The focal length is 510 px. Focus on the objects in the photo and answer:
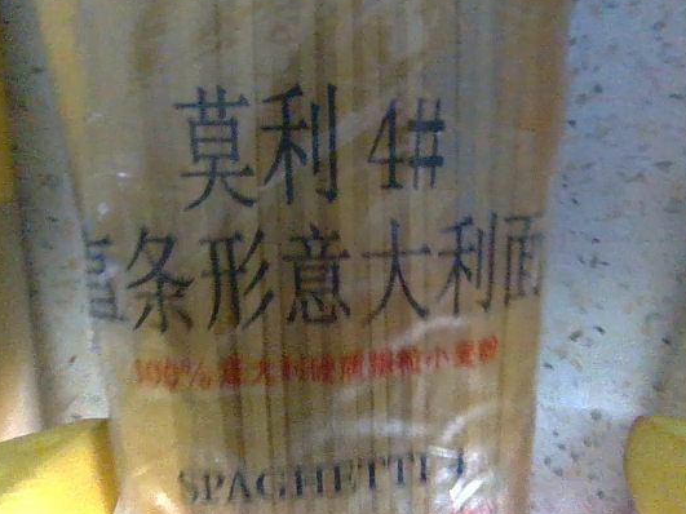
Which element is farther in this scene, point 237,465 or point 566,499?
point 566,499

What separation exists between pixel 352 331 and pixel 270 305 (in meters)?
0.012

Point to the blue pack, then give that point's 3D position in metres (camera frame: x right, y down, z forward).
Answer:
(326, 198), at (-0.002, -0.008, 0.067)

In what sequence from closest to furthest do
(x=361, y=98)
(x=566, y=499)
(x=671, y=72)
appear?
(x=361, y=98), (x=671, y=72), (x=566, y=499)

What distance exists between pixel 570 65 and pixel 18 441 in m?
0.112

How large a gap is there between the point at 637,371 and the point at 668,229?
1.25 inches

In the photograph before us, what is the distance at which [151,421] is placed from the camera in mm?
77

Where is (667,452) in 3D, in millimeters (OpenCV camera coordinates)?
(53, 32, 79)

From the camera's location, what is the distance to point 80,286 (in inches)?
3.92

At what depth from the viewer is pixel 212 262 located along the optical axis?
0.225 feet

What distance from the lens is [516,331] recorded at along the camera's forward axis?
0.077 meters

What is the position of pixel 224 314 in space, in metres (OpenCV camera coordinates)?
(-0.016, 0.008, 0.071)

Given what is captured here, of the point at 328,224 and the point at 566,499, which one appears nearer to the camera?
the point at 328,224

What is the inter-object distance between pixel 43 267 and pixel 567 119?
0.103 m

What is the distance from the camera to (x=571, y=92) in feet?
0.295

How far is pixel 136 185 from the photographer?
67 mm

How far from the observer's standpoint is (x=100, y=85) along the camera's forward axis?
66mm

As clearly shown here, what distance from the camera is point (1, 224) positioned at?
9.2cm
